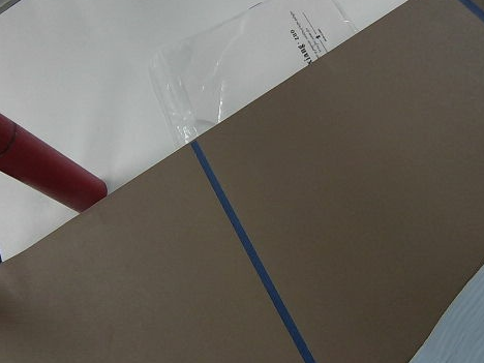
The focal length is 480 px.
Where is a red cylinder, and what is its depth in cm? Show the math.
Location: (12, 150)
Edges: (22, 181), (43, 142)
Size in pixels = √((43 - 22)² + (181 - 142)²) = 44 px
Real size ≈ 6.1 cm
Distance = focal length · real size / size in pixels = 480 · 6.1 / 44 = 66.5 cm
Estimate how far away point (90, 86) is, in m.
0.90
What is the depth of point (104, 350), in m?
0.56
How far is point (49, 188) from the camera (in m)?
0.69
